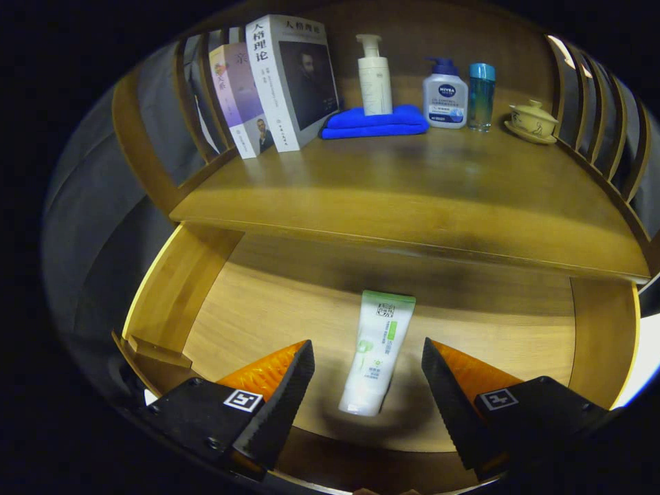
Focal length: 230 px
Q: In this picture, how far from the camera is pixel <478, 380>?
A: 2.7 in.
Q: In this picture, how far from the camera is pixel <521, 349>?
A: 5.5 in.
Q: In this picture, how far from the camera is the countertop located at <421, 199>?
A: 5.8 in.
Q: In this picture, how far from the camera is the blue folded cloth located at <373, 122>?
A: 9.2 in.
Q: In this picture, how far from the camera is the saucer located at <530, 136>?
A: 7.2 in.
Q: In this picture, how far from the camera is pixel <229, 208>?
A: 7.9 in.
